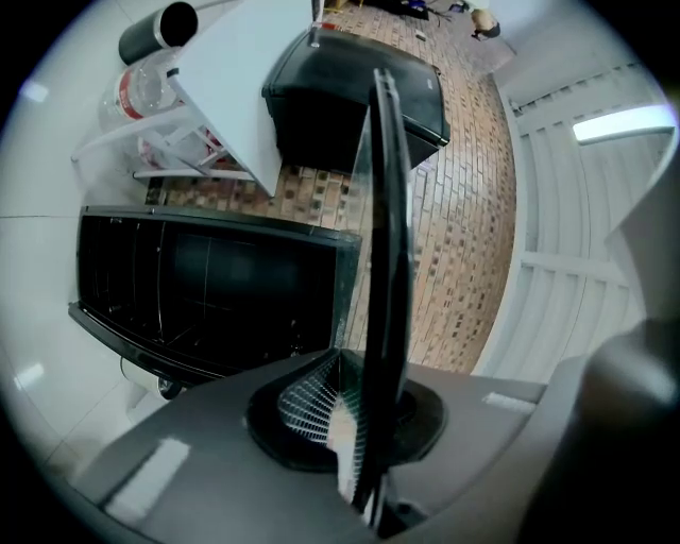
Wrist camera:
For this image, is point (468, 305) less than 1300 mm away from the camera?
Yes
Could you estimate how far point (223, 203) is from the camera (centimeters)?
57.3
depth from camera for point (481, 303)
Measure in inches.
35.9
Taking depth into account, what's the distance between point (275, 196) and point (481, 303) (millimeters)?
1421
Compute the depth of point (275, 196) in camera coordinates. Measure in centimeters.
60.8
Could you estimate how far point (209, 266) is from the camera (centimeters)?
52.3
